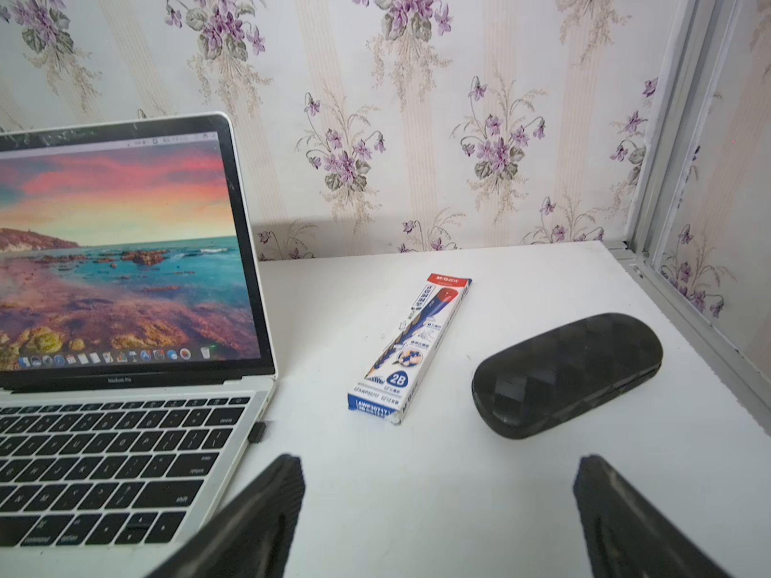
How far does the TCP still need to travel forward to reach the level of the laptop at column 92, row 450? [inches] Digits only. 4.0
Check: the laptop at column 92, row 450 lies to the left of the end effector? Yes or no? yes
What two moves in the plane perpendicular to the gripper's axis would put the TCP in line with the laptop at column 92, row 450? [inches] 10.1 to the left, 4.9 down
